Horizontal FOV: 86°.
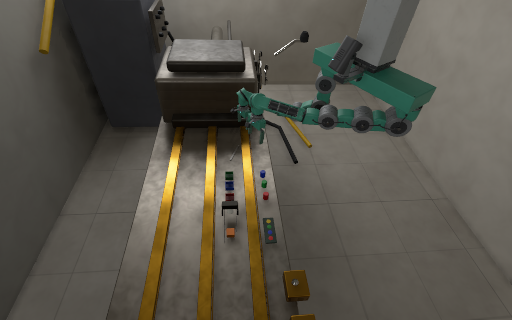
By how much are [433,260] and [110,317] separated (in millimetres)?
2668

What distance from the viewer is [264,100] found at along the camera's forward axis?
1.434m

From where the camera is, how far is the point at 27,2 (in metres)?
2.364

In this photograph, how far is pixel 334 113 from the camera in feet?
4.508

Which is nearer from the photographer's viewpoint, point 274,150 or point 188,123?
point 188,123

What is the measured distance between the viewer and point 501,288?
7.885 ft

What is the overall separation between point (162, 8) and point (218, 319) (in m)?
3.278

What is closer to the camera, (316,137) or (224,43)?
(224,43)

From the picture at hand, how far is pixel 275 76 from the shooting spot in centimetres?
471.5

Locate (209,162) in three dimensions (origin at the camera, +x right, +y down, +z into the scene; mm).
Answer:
(-358, 19, 2114)

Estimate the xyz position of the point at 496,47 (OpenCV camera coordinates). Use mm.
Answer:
(2199, -1029, 2512)

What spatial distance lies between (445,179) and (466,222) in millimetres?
509

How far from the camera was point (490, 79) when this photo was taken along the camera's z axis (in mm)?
2578

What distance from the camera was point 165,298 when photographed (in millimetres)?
1423

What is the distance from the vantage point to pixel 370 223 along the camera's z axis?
282.6 cm

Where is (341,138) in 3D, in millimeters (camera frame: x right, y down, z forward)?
(1187, -298, 3815)

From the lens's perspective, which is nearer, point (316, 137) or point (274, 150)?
point (274, 150)

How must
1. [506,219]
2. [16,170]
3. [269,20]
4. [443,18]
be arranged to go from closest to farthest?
[16,170] < [506,219] < [443,18] < [269,20]

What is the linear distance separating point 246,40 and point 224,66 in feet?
7.395

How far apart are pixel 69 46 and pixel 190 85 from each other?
1759 mm

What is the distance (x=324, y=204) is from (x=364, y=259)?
2.200 ft

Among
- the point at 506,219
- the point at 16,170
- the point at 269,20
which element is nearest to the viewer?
the point at 16,170

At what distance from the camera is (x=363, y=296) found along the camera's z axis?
7.545ft
